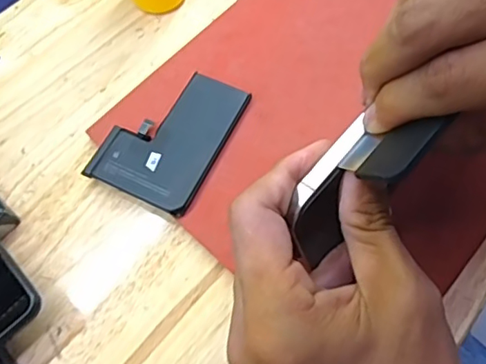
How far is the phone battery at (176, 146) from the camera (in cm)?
28.4
